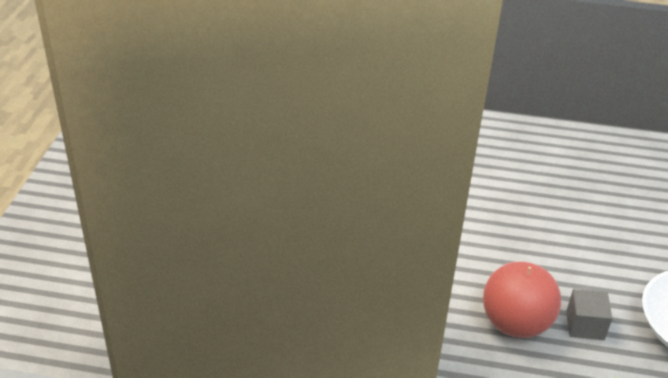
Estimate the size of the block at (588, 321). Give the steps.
Physical span ≈ 5.1 cm
Edge pixels: (587, 338), (591, 291)
Apparent span = √((591 − 587)² + (338 − 291)²) = 47 px
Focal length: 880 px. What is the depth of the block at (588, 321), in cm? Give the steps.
Depth = focal length × physical span ÷ apparent span = 880 × 5.1 ÷ 47 = 95.5 cm
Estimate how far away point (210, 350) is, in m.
0.635
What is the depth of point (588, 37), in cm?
135.2
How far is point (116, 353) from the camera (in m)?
0.626
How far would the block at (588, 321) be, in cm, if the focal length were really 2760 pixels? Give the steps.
Depth = focal length × physical span ÷ apparent span = 2760 × 5.1 ÷ 47 = 299.5 cm
